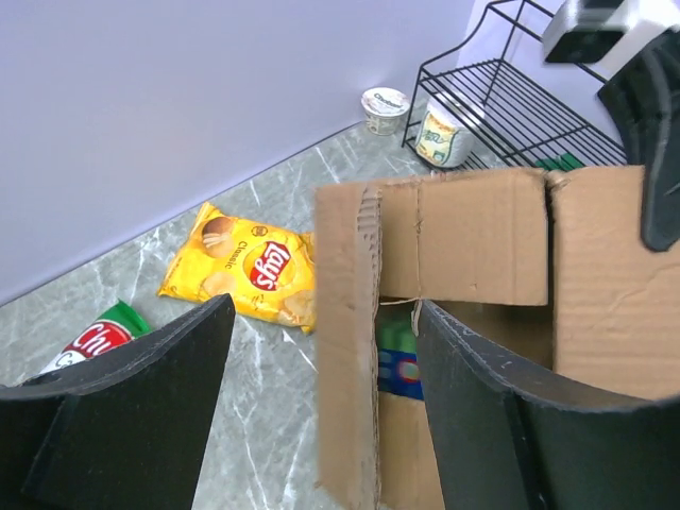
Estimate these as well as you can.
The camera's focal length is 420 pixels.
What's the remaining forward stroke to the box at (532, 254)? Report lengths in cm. 8.1 centimeters forward.
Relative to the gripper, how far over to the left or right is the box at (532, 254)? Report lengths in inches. From here, 4.8 inches to the right.
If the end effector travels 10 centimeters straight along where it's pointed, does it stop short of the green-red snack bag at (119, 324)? Yes
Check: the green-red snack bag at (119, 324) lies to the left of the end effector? Yes
